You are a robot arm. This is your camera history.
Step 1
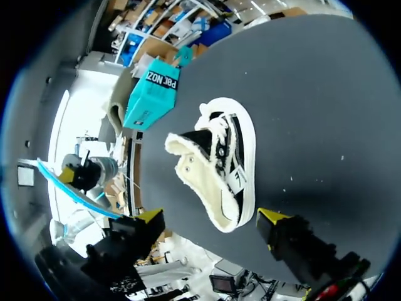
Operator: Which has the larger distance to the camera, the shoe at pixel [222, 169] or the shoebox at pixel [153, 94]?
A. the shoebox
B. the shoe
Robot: A
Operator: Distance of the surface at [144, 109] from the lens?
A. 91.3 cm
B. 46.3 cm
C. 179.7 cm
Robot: B
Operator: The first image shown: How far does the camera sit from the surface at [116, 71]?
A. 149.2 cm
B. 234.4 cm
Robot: B
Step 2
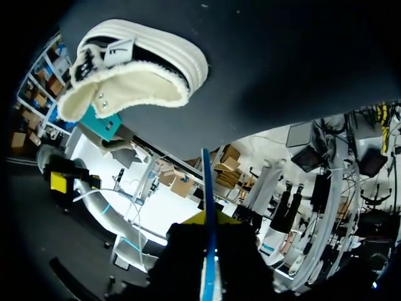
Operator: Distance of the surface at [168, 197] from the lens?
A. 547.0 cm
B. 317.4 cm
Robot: B
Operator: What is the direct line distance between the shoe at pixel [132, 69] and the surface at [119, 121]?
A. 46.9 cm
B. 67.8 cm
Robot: B
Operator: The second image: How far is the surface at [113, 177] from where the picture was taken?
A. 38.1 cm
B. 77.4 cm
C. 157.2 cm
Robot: C
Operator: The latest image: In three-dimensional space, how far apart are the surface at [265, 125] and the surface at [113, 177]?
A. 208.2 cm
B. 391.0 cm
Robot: A
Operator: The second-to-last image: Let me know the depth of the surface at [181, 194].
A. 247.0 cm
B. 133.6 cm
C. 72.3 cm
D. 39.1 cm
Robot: D
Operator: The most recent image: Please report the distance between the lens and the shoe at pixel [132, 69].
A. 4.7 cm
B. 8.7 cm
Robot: B
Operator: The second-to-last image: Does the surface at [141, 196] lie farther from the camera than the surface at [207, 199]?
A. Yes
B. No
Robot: A
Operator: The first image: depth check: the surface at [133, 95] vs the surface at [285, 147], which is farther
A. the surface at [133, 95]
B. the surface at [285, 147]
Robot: A
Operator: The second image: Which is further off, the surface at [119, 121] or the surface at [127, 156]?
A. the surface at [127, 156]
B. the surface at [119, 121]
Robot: A
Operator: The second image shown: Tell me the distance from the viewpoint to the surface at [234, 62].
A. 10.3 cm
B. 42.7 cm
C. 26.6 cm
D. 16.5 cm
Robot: A
